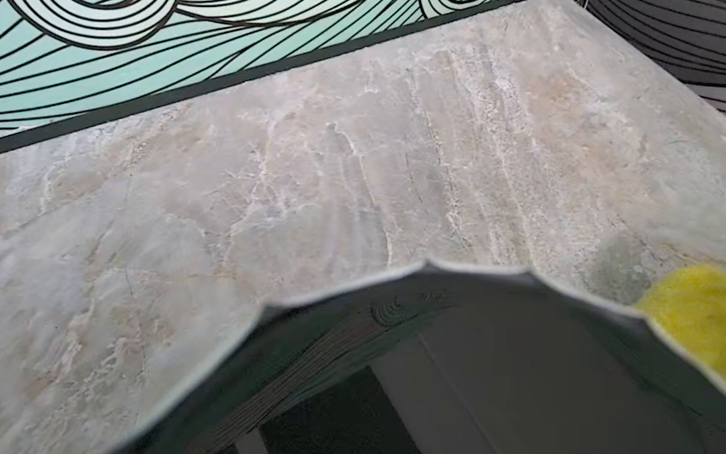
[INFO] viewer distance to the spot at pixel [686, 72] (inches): 19.7
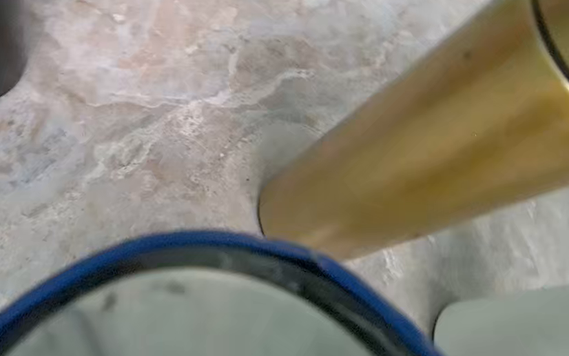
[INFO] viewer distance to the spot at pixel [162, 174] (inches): 11.0
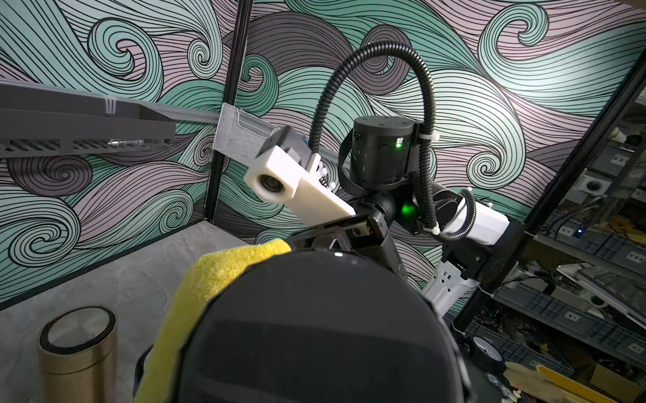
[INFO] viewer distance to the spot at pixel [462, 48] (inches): 23.5
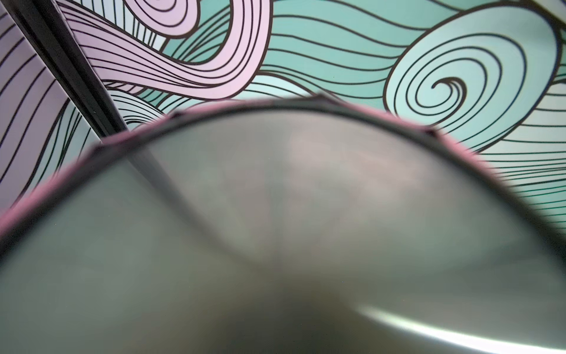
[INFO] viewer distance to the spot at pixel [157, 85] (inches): 10.6
